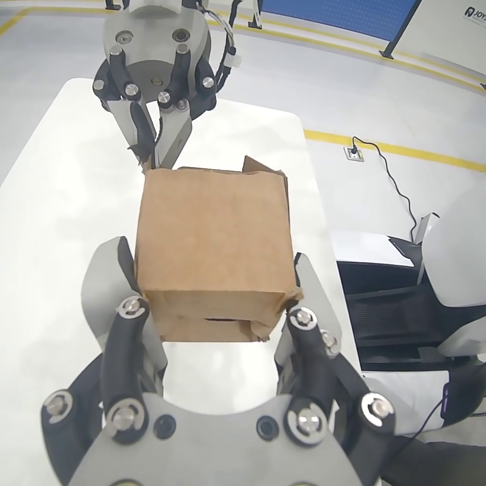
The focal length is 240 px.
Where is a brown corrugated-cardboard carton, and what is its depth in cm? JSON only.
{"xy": [215, 272], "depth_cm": 9.7}
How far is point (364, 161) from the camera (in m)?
1.562
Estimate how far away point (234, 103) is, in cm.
62.0
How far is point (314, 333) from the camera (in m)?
0.085
